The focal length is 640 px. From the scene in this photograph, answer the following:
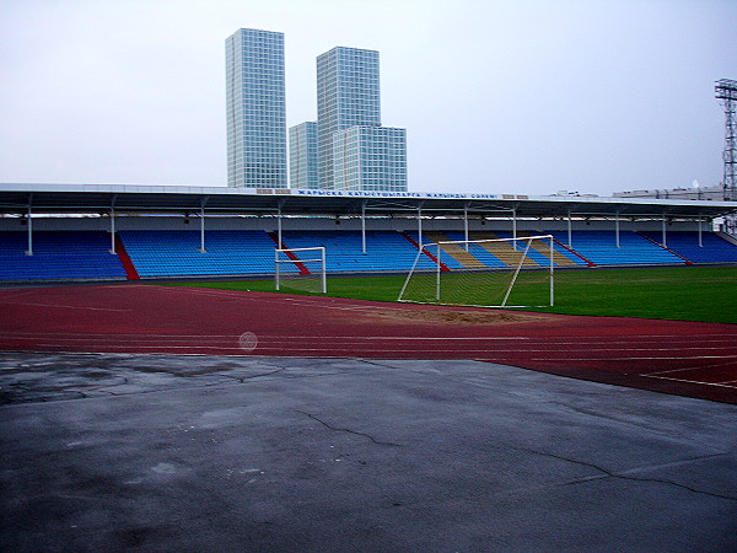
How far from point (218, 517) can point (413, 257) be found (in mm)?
51808

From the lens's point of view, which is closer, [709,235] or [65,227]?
[65,227]

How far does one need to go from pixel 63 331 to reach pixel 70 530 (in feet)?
40.1

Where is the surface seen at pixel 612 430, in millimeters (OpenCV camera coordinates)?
(2100, 1328, 5555)

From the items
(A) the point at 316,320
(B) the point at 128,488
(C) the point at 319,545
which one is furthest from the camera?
(A) the point at 316,320

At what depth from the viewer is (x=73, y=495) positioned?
4.05 meters

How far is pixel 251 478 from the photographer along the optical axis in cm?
438

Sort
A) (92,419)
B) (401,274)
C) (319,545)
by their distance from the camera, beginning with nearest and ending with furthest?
(319,545) → (92,419) → (401,274)

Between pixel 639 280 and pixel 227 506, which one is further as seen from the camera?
pixel 639 280

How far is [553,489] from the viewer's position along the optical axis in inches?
164

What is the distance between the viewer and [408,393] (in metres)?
7.23

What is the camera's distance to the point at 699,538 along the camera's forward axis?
3410 millimetres

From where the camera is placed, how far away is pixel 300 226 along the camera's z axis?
58.5 metres

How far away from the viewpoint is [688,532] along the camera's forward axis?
3.49 meters

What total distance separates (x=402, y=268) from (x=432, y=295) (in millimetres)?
26135

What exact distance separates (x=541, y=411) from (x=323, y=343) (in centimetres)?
627

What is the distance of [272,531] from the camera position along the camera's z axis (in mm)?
3525

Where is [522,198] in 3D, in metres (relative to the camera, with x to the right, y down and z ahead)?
(13.55, -6.86, 56.69)

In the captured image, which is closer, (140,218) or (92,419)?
(92,419)

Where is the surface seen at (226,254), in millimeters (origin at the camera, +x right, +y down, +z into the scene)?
(-11150, -1689, 50688)

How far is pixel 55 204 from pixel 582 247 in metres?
46.4

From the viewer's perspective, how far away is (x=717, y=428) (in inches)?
221

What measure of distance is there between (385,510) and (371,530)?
293mm
